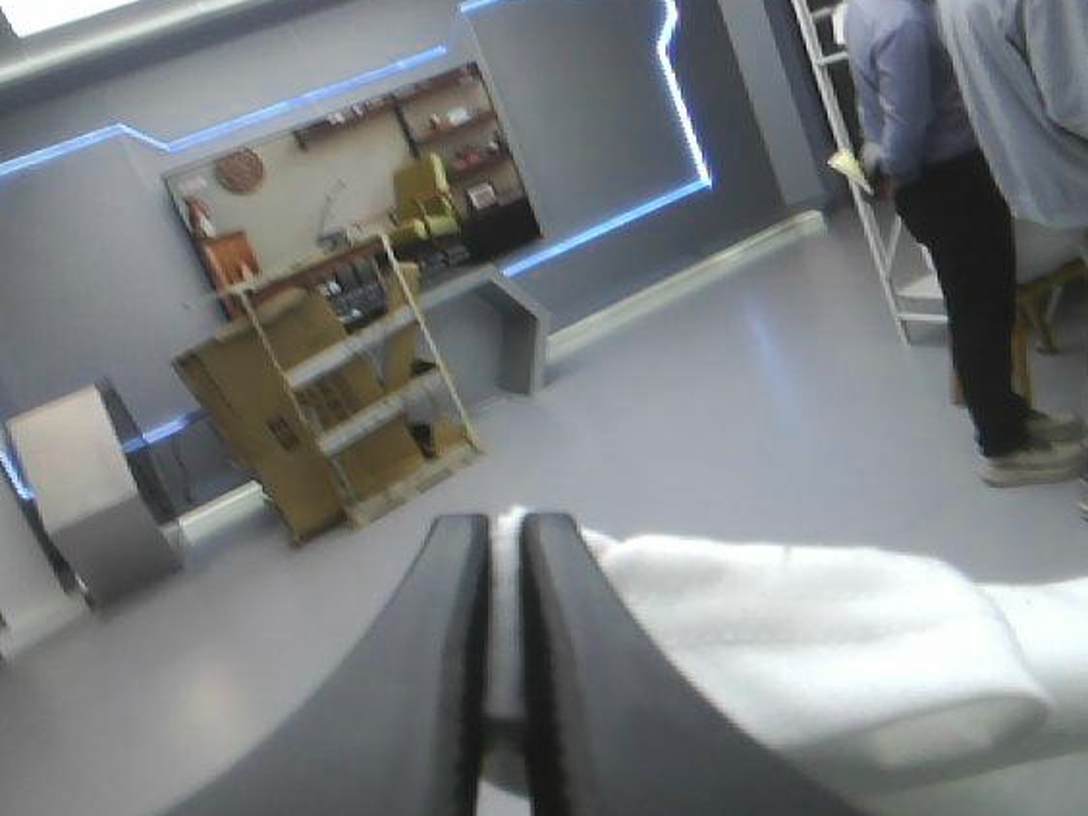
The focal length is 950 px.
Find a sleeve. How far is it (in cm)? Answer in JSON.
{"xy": [905, 97], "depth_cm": 210.3}
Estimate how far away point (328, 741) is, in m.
0.070
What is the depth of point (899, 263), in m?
4.092
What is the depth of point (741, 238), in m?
6.102
